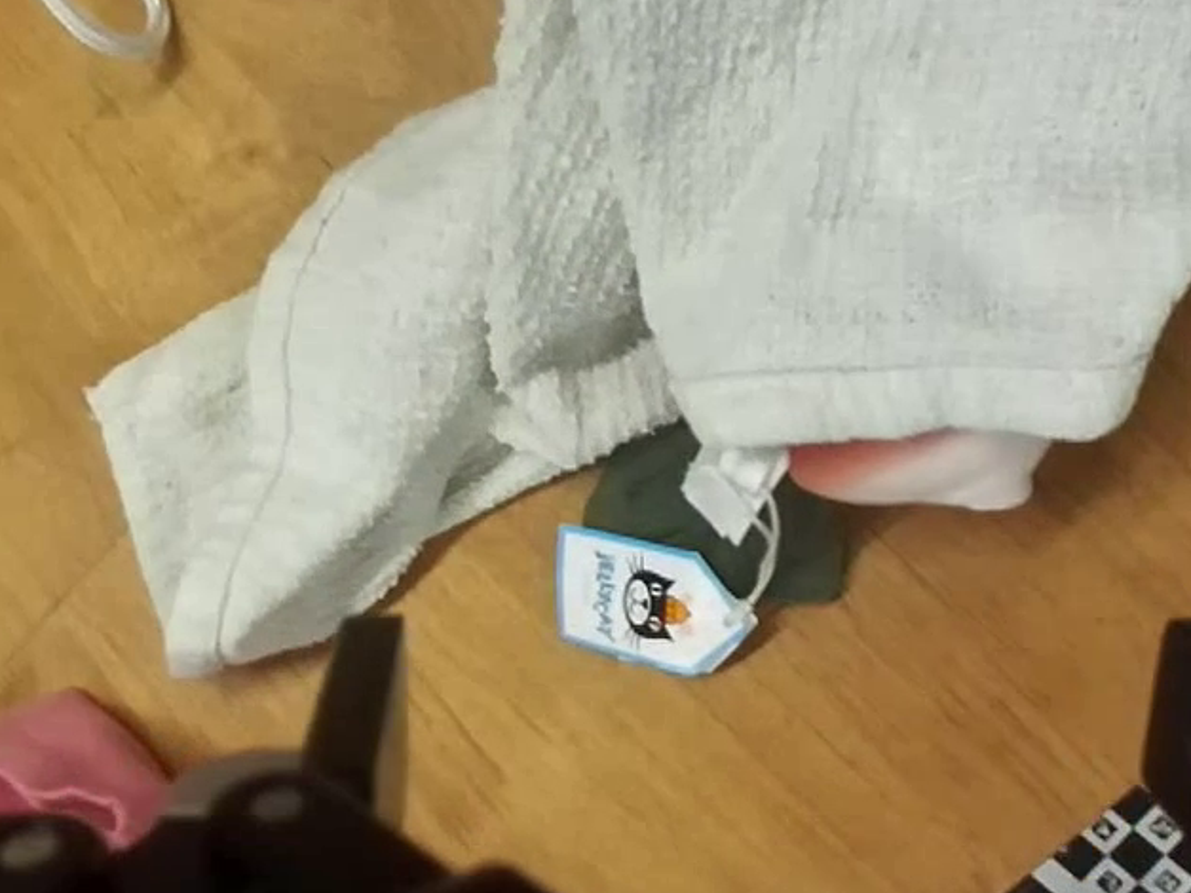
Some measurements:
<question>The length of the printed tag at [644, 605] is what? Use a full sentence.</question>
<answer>At full length, the printed tag at [644, 605] measures close to 5.1 centimeters.</answer>
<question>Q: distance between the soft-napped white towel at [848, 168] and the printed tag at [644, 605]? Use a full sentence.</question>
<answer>Measured in 3D, the distance from the soft-napped white towel at [848, 168] to the printed tag at [644, 605] is 12.5 centimeters.</answer>
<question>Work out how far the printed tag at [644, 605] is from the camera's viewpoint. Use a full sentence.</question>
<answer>From the lens, the printed tag at [644, 605] is about 34.4 centimeters away.</answer>
